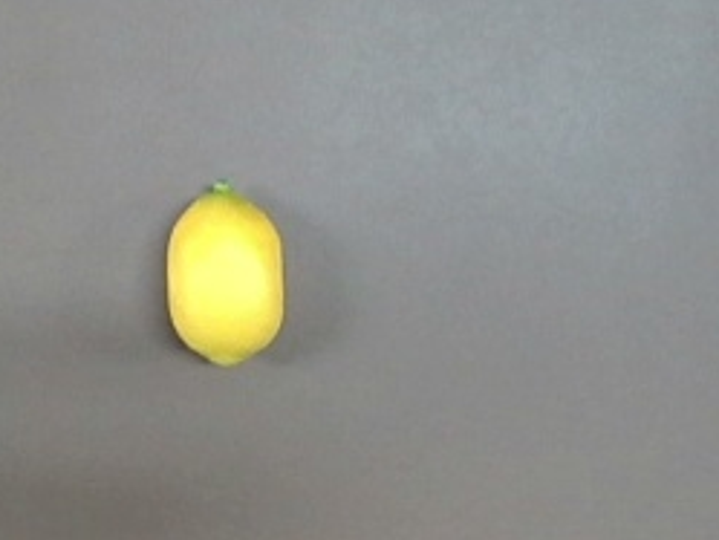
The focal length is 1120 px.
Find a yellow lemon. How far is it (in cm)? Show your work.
Position in the image: (220, 246)
Edge pixels: (226, 183), (226, 365)
Apparent size = 365 - 183 = 182 px
Physical size ~ 9.2 cm
Depth = focal length * physical size / apparent size = 1120 * 9.2 / 182 = 56.6 cm
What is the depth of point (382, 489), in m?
0.625
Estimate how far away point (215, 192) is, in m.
0.572
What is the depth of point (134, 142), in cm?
59.9
